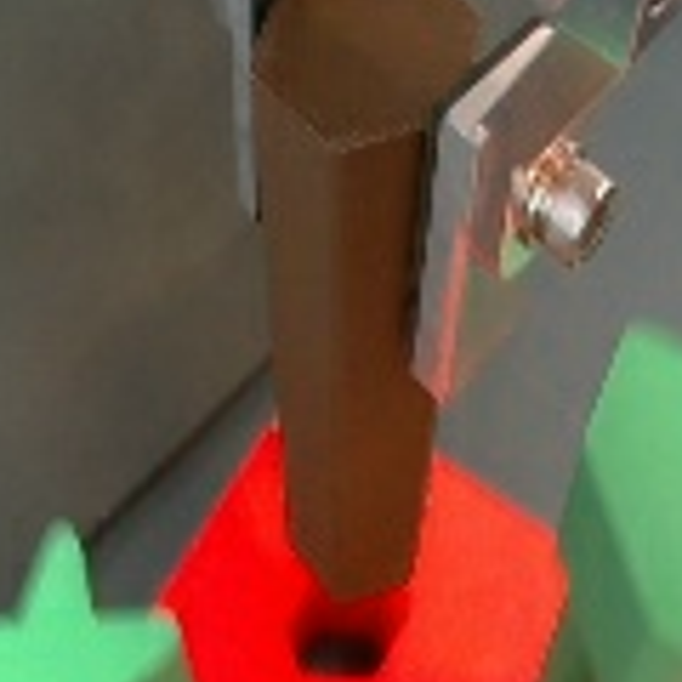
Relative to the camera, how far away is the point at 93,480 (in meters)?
0.291

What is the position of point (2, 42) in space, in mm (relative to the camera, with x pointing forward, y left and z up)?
(276, 104, 69)

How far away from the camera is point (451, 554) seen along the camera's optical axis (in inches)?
9.40

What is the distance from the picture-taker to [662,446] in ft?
0.441

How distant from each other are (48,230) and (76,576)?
176 mm

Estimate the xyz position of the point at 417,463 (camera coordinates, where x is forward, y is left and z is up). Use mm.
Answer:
(180, -15, -19)

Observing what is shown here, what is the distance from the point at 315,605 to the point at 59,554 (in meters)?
0.138

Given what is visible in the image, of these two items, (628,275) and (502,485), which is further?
(628,275)

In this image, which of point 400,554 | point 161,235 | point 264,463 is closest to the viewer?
point 400,554

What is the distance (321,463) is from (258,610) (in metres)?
0.072

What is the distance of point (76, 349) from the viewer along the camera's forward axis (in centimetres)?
28.8

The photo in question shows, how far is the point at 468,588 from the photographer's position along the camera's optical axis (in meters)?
0.234

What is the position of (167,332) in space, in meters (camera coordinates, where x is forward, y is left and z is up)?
(0.305, 0.060, 0.002)

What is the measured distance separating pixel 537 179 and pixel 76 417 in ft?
0.665

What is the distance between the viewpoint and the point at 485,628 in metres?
0.229

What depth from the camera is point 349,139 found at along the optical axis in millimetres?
125

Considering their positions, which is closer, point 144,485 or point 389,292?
point 389,292

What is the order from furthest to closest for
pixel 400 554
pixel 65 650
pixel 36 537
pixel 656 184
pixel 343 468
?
pixel 656 184 → pixel 36 537 → pixel 400 554 → pixel 343 468 → pixel 65 650

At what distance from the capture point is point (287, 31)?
0.137 m

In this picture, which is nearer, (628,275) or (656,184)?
(628,275)

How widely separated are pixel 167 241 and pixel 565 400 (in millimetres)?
148

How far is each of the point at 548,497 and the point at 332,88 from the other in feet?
0.660

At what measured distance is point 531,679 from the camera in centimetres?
22.2
